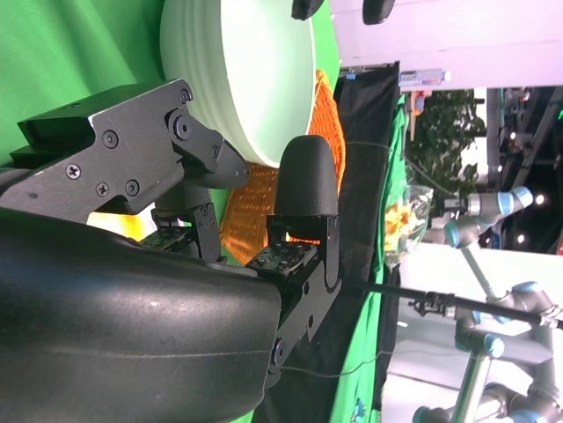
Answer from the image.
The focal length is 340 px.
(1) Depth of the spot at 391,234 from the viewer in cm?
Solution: Depth: 103.1 centimeters.
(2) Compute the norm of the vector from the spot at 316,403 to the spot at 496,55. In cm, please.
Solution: That's roughly 253.1 centimeters.
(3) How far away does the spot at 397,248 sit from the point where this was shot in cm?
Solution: 106.0 centimeters from the camera.
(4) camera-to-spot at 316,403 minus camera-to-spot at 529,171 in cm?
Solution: Approximately -454.9 centimeters.
